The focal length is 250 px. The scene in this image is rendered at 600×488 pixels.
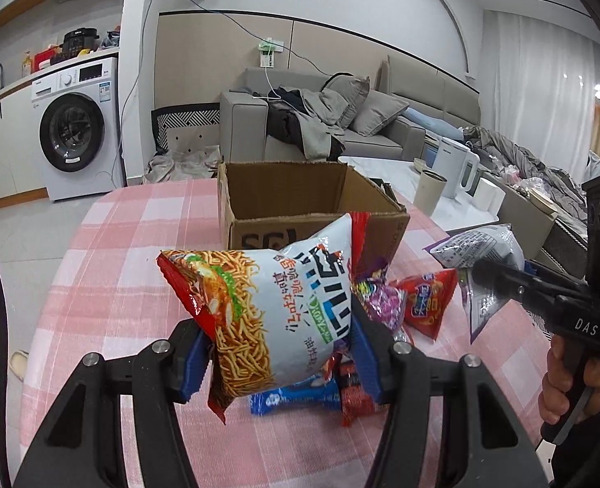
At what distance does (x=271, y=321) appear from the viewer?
0.289 feet

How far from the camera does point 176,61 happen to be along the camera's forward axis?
1740 millimetres

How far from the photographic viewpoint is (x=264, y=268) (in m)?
0.093

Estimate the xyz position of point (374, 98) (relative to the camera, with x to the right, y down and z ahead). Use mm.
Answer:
(742, -1393, 2071)

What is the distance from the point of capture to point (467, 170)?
110.9cm

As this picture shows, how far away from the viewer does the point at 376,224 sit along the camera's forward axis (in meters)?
0.329

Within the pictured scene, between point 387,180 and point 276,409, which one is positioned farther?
point 387,180

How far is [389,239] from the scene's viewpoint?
1.161 ft

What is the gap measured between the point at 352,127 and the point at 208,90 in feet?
4.827

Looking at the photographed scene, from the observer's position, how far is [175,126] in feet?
7.027

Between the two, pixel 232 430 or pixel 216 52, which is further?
pixel 216 52

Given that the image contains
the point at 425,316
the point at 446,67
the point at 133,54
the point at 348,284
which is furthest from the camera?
the point at 446,67

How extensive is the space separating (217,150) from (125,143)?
999 mm

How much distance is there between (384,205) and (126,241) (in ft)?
1.549

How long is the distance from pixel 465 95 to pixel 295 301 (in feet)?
14.858

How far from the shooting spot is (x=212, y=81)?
200.8 centimetres

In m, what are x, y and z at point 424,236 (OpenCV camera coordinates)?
(0.314, -0.015, 0.579)
